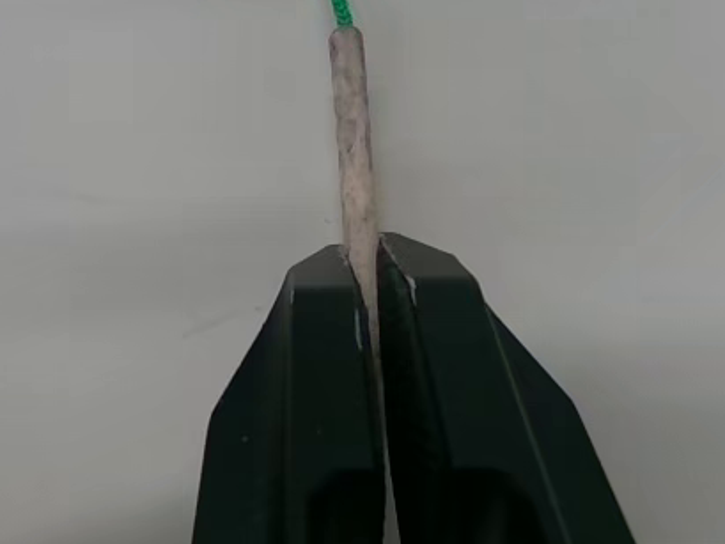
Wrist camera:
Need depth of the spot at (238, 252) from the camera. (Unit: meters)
0.100 meters.
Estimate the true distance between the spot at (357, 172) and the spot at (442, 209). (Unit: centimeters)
1.4 centimeters.
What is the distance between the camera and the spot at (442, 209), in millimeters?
103 millimeters.
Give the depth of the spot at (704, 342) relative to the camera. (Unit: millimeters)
101 millimeters.
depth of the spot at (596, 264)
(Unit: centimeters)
10.4 centimeters.
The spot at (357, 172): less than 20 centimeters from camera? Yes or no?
Yes.
